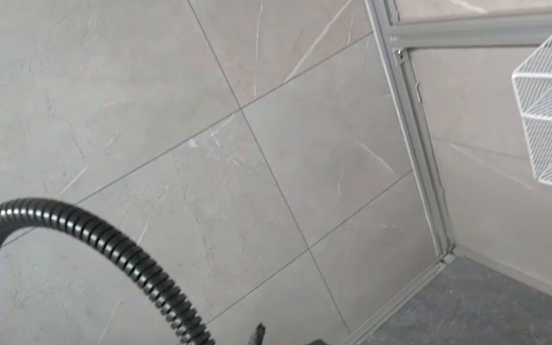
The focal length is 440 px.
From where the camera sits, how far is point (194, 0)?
0.678 metres

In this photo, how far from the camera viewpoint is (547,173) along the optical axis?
47.3 cm

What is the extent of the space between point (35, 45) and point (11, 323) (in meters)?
0.329

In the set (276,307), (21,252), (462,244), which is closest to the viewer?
(21,252)

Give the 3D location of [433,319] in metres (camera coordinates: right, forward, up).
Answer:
(0.283, 0.736, -0.247)

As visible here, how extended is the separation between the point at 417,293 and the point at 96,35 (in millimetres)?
627

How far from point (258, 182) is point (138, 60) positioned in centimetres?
22.1

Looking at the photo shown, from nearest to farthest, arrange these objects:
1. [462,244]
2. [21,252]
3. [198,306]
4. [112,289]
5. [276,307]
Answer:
[21,252] → [112,289] → [198,306] → [276,307] → [462,244]

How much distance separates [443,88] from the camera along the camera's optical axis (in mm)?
738

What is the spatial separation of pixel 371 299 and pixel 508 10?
1.819 feet

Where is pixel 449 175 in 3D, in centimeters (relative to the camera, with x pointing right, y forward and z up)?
(33.8, 82.6, -0.2)

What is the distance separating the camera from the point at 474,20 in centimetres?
58.9

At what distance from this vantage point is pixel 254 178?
2.440 ft

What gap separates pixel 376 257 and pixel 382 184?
0.141 metres

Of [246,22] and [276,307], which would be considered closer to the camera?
[246,22]

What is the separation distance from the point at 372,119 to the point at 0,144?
1.717ft

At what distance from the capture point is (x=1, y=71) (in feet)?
2.026

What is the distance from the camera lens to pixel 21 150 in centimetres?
63.2

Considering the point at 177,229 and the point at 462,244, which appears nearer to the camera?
the point at 177,229

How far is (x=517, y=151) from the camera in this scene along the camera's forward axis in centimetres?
63.7

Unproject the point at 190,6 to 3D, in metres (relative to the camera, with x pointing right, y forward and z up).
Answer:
(-0.100, 0.677, 0.197)

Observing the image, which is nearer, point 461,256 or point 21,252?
point 21,252

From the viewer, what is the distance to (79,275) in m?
0.672
